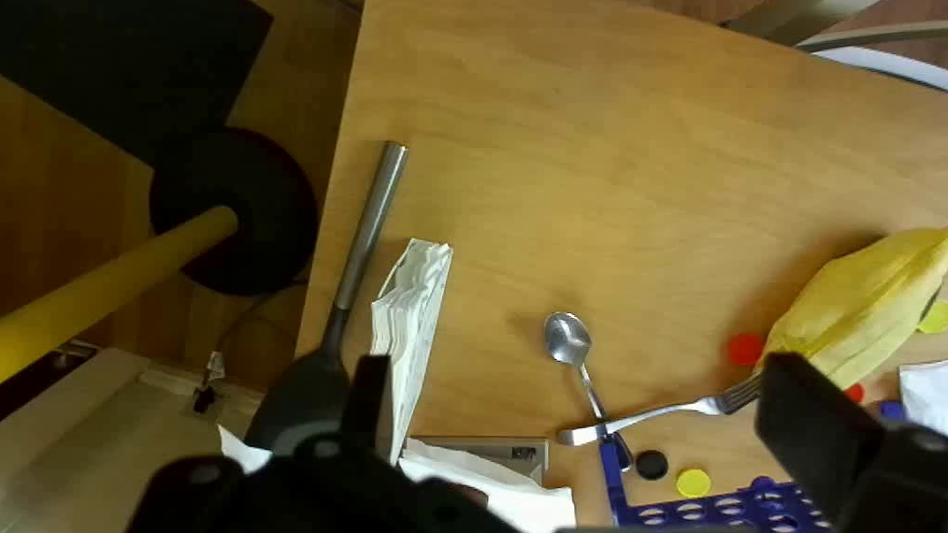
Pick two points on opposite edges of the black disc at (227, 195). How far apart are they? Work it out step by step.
Actual size ≈ 41.1 cm
Endpoints: (207, 133), (260, 292)
Size in pixels = √((260 − 207)² + (292 − 133)²) = 168 px
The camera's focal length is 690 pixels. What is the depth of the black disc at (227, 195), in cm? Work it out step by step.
Depth = focal length × actual size / size in pixels = 690 × 41.1 / 168 = 168.8 cm
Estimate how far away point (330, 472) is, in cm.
10.9
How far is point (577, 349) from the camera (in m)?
0.647
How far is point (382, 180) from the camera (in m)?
0.599
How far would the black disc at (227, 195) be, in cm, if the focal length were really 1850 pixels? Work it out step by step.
Depth = focal length × actual size / size in pixels = 1850 × 41.1 / 168 = 452.6 cm
